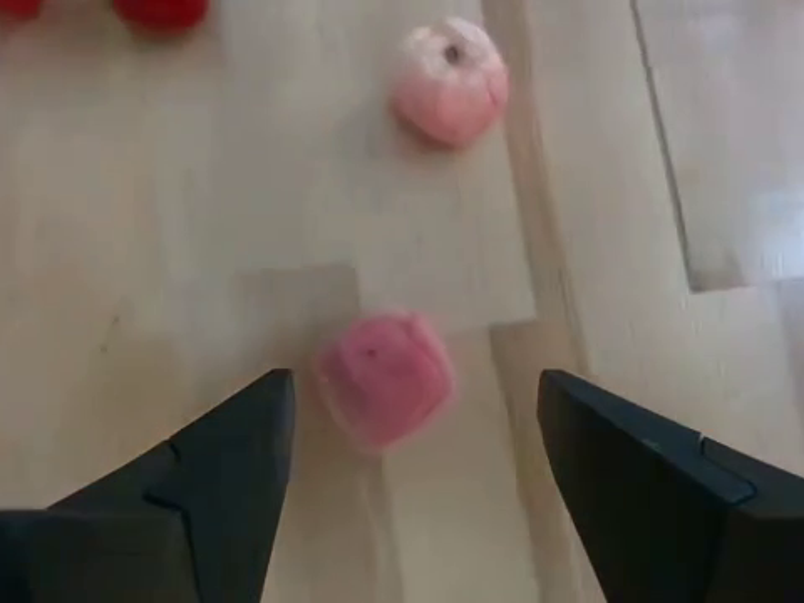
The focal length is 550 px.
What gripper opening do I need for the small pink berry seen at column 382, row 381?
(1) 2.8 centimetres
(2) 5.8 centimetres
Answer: (1) 2.8 centimetres
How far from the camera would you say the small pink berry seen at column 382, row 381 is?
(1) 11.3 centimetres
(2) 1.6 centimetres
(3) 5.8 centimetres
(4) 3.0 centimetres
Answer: (1) 11.3 centimetres
